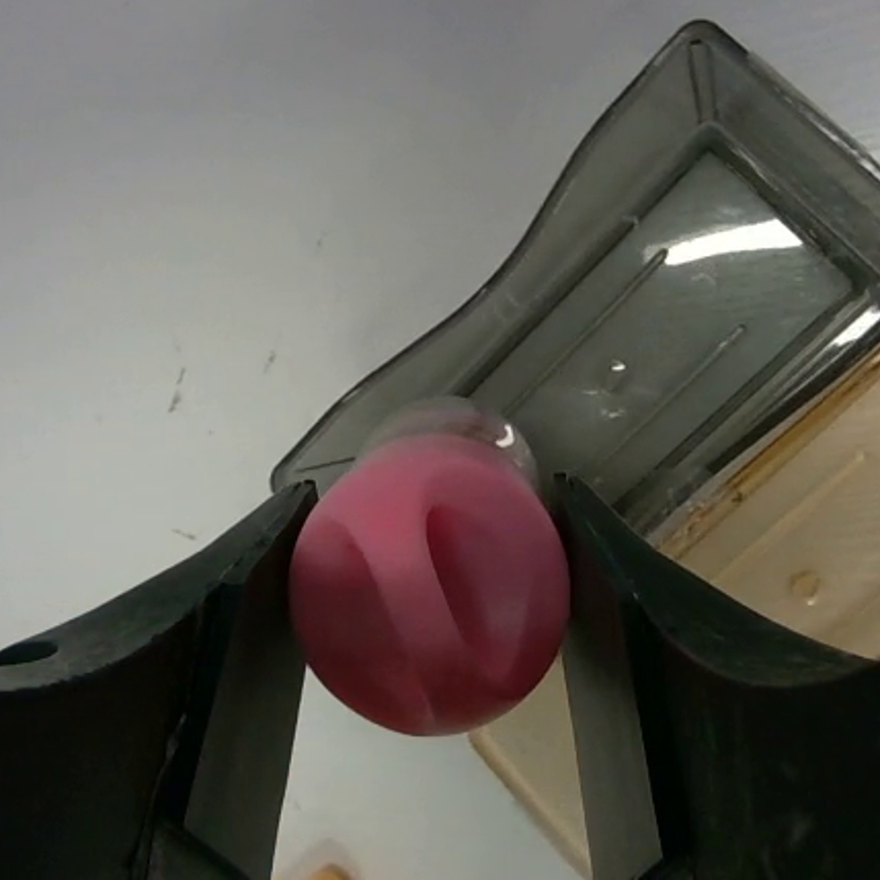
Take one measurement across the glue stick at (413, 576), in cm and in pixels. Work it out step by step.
Actual size ≈ 4.1 cm
Opposite edges: (291, 619), (555, 528)
Size in the image = √((555 − 291)² + (619 − 528)²) = 279 px
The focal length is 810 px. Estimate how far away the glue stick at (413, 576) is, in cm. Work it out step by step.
Depth = focal length × actual size / size in the image = 810 × 4.1 / 279 = 11.9 cm
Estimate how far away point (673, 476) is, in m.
0.21
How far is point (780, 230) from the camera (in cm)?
20.2
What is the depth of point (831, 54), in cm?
23.1
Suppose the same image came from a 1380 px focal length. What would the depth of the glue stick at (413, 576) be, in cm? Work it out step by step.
Depth = focal length × actual size / size in the image = 1380 × 4.1 / 279 = 20.3 cm
